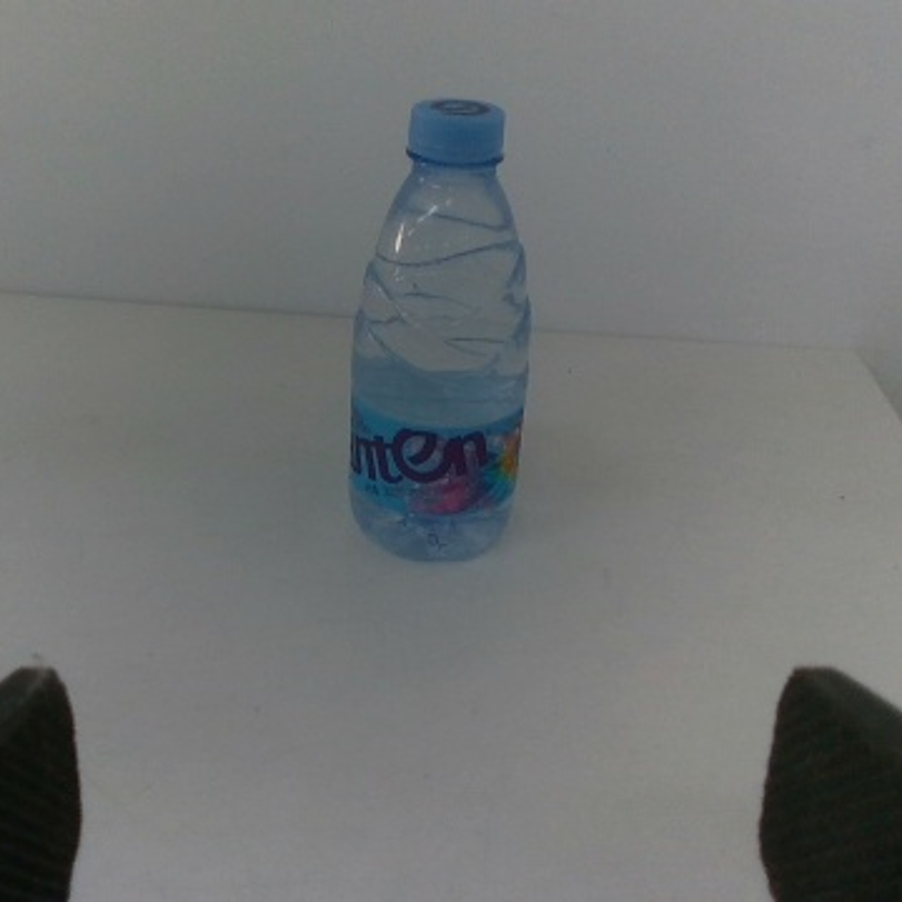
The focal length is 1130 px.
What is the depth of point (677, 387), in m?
0.582
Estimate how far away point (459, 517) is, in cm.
42.4
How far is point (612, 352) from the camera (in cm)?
61.6
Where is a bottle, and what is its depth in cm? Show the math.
Location: (444, 309)
Edges: (430, 560), (453, 102)
Apparent size = sqrt((453 - 430)^2 + (560 - 102)^2) = 459 px
Actual size ≈ 16.7 cm
Distance = focal length * actual size / apparent size = 1130 * 16.7 / 459 = 41.1 cm
